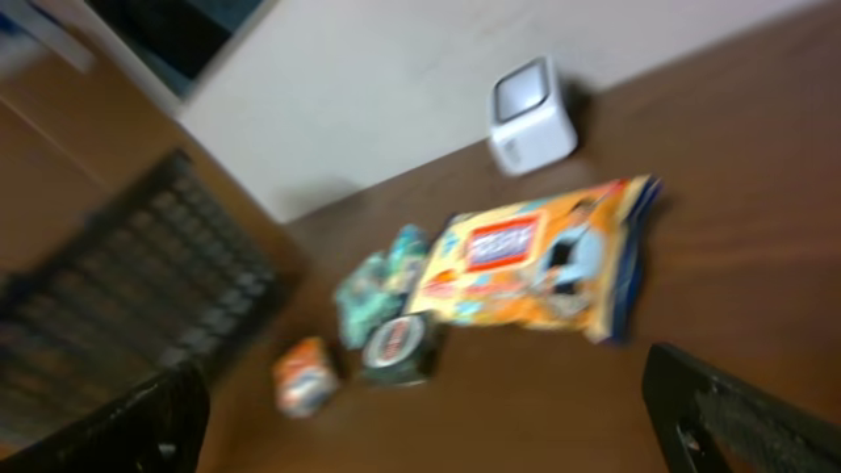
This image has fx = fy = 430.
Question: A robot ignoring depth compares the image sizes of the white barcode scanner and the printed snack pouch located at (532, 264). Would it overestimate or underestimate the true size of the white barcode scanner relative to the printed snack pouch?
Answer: underestimate

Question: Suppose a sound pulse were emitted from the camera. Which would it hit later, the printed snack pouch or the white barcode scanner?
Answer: the white barcode scanner

